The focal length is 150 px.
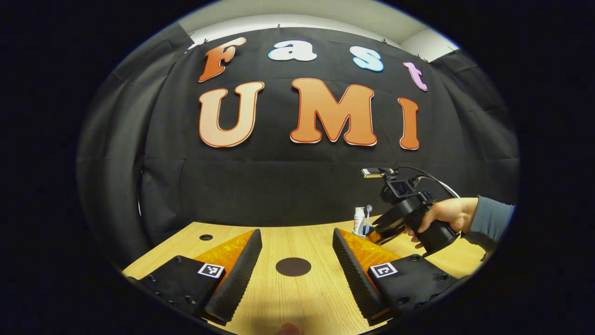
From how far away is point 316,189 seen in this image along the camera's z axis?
2.020ft

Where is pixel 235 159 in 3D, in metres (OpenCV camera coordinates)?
(-0.249, -0.051, 0.569)

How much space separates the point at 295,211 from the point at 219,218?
0.360 m

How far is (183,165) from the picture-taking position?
0.551m

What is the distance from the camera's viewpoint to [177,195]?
0.550m

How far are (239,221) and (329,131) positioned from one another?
1.953 ft

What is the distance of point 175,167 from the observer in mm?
544

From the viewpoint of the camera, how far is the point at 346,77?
1.839 ft

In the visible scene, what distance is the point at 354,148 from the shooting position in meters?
0.612

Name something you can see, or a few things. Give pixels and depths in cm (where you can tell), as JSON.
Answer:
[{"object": "cup", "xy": [360, 231]}, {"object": "coaster", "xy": [294, 267], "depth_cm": 33.1}]

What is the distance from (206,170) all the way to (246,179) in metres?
0.194

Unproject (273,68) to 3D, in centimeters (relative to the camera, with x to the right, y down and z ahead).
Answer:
(-11.2, -54.2, 53.5)

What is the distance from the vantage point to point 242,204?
1.942ft

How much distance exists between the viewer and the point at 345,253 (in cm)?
10.0

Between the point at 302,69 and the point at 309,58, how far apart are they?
0.102 metres
